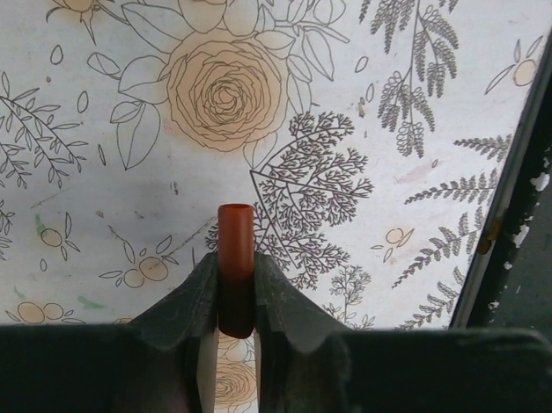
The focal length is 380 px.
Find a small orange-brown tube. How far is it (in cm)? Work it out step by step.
Location: (236, 230)
Endpoints: (235, 204), (236, 337)
Apparent span = √((236 − 235)² + (337 − 204)²) = 133 px
Actual span ≈ 4.2 cm
Distance from the camera = focal length × actual span ÷ apparent span = 380 × 4.2 ÷ 133 = 12.0 cm
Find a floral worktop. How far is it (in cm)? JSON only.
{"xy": [4, 88], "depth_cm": 12.2}
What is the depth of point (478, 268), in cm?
17.1
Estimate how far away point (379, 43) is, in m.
0.122
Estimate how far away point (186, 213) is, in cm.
14.8
